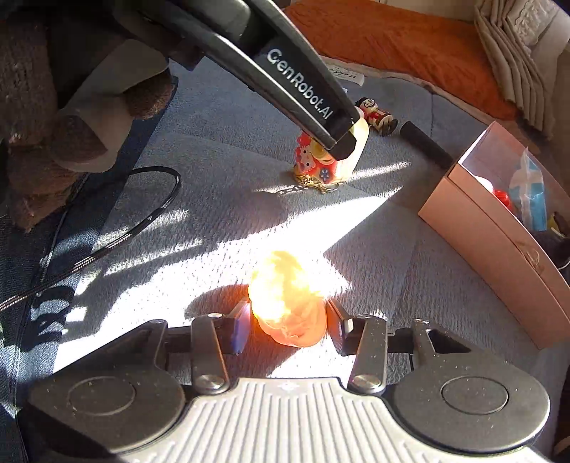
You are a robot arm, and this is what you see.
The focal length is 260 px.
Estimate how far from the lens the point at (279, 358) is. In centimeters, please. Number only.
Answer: 15.9
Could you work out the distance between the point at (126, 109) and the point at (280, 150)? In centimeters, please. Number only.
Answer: 19.2
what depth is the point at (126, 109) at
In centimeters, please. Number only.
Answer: 8.6
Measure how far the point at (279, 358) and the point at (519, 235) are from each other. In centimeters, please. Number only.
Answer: 20.1
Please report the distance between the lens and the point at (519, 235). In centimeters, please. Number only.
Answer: 15.0
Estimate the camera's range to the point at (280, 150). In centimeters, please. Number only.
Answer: 26.5
